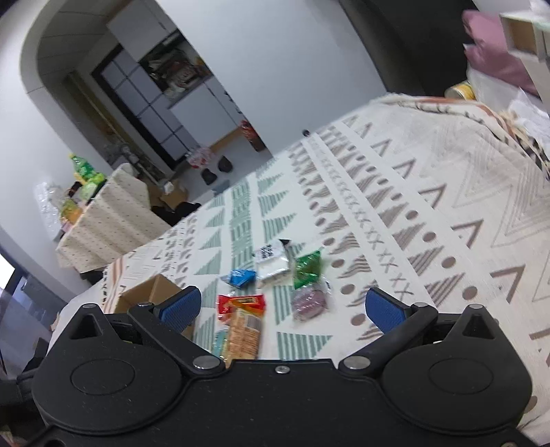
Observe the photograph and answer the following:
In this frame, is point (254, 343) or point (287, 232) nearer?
point (254, 343)

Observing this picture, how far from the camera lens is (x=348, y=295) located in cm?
29.5

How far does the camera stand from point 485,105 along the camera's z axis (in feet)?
0.94

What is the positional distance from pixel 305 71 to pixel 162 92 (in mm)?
2255

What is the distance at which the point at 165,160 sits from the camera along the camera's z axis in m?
3.27

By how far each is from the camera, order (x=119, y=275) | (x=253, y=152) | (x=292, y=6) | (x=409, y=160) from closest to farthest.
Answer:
1. (x=409, y=160)
2. (x=119, y=275)
3. (x=292, y=6)
4. (x=253, y=152)

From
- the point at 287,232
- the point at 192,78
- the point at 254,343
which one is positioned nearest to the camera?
the point at 254,343

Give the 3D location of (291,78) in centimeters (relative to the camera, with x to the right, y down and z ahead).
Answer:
(5.5, -86.6, 133.4)

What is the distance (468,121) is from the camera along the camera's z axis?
0.944ft

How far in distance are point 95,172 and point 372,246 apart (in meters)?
1.24

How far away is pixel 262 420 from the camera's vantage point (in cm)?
3.9

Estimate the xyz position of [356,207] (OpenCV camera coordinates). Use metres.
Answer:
(0.116, -0.029, 0.388)

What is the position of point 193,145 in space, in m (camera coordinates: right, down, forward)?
(-1.189, -1.075, 3.182)

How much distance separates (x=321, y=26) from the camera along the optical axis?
44.61 inches

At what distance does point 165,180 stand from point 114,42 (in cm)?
208.2

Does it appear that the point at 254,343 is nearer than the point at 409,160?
Yes

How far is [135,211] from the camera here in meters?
0.99

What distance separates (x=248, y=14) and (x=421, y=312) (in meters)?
1.56

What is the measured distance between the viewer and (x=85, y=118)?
2.45m

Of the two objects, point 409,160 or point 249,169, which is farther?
point 249,169

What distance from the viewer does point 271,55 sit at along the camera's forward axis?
123.2cm

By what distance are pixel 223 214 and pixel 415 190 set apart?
453 mm

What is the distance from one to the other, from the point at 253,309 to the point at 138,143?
11.449 feet
